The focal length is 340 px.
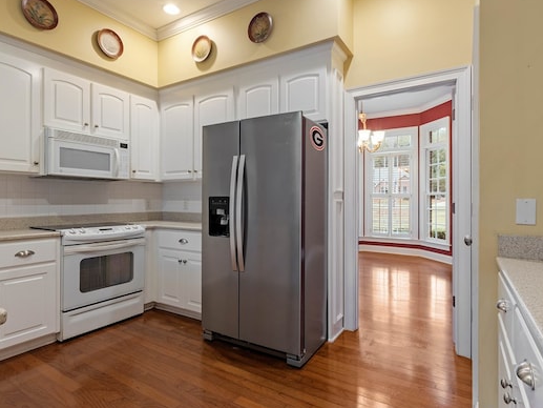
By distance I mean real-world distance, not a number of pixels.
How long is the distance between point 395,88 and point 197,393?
8.91ft

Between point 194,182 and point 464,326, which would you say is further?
point 194,182

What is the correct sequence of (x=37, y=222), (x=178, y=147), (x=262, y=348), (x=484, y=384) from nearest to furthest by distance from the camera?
1. (x=484, y=384)
2. (x=262, y=348)
3. (x=37, y=222)
4. (x=178, y=147)

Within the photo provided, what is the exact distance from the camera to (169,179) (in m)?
3.85

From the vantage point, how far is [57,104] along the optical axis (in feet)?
9.79

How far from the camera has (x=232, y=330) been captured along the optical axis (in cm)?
262

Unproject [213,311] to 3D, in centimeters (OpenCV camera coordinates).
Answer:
(-47, 88, 273)

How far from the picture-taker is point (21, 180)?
3.01 meters

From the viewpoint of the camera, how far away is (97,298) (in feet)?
9.67

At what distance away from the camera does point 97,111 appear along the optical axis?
3286mm

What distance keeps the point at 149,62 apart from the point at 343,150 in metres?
2.44

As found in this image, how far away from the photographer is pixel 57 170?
287cm

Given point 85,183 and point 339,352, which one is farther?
point 85,183

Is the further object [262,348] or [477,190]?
[262,348]

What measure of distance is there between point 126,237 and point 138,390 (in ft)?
4.92

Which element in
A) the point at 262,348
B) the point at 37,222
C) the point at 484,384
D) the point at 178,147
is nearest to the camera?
the point at 484,384

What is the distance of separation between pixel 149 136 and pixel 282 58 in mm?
1777

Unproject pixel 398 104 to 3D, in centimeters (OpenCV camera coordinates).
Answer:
(247, -192, 658)

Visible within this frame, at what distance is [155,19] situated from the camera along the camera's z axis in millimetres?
3590

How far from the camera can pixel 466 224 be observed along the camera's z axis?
2568mm

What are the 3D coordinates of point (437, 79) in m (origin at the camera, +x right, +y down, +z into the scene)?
(1.31, -0.98, 2.68)

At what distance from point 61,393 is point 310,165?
85.7 inches

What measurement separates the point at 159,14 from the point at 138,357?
10.7 ft
